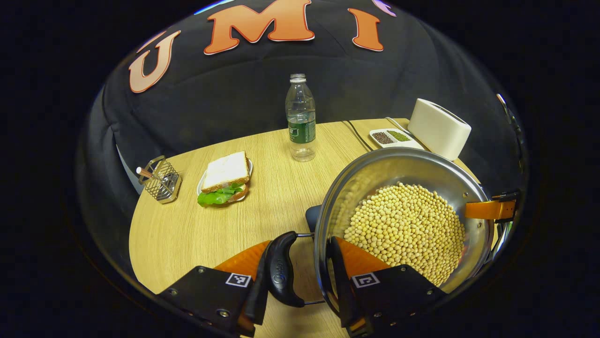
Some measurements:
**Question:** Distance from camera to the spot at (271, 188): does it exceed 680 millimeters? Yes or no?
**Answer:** no

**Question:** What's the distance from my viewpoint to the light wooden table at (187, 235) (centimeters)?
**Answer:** ~21.1 centimeters

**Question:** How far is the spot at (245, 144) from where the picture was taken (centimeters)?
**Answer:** ~45.7 centimeters

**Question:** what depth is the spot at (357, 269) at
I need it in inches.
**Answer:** ~2.9 inches

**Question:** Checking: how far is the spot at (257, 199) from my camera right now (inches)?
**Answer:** ~11.1 inches

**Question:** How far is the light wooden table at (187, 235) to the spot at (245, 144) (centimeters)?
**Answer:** ~35.2 centimeters

